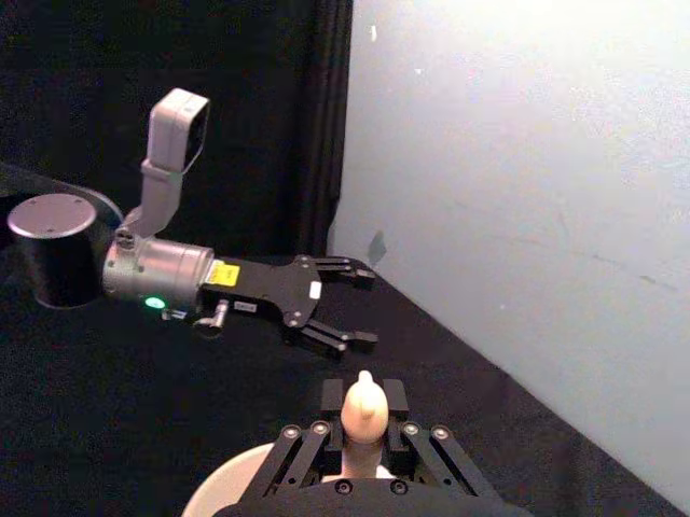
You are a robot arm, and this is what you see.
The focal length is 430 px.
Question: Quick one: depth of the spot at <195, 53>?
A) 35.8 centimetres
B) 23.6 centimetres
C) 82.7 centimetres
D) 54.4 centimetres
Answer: C) 82.7 centimetres

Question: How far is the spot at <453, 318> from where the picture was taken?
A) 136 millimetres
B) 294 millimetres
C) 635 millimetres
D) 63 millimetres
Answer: C) 635 millimetres

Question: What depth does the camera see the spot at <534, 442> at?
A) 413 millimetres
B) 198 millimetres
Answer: A) 413 millimetres

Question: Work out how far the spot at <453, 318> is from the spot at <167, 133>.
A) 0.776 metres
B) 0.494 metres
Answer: B) 0.494 metres

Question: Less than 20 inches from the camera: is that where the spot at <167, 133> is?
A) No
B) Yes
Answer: B) Yes

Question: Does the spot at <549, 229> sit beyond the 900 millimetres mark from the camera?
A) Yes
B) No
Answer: B) No

